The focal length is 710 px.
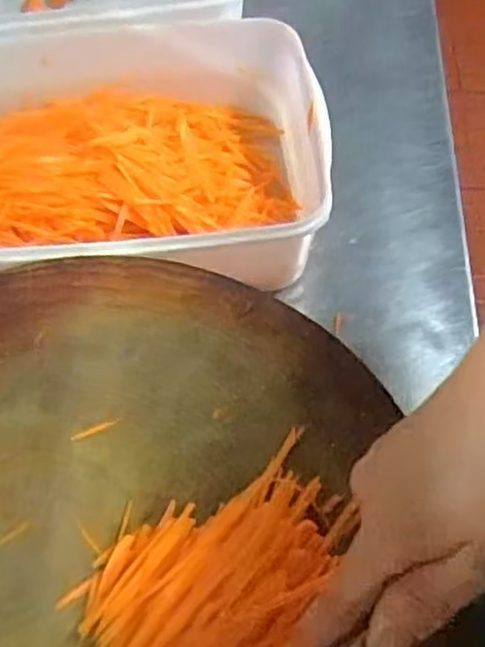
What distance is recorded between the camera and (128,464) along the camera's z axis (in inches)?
16.39

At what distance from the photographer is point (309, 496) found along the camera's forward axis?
396 mm

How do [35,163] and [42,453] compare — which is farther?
[35,163]

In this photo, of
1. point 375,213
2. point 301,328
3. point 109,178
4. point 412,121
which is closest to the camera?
point 301,328

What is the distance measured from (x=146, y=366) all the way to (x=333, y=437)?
0.119 m

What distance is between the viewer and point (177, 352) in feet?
1.465

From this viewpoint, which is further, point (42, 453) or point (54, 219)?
point (54, 219)

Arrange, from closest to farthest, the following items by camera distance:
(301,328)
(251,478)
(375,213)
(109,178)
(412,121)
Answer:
(251,478) → (301,328) → (109,178) → (375,213) → (412,121)

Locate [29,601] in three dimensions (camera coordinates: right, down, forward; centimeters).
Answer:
(-11.3, 14.7, 38.0)

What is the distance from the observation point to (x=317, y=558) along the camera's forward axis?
1.222ft

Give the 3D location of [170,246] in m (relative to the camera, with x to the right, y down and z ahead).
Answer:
(-0.050, -0.053, 0.484)

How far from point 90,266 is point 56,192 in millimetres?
90

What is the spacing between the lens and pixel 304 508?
0.391 m

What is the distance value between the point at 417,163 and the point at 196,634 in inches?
17.67

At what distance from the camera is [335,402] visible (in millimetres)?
432

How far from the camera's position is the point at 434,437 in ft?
0.992

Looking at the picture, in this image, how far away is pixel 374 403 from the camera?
0.432 m

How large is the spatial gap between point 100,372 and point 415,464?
21.1 cm

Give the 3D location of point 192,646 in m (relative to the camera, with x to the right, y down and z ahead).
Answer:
(-0.025, 0.154, 0.352)

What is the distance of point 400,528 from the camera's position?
0.294m

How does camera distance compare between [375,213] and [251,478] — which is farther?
[375,213]

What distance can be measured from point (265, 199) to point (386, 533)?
0.352 m

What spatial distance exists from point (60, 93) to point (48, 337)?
0.287 metres
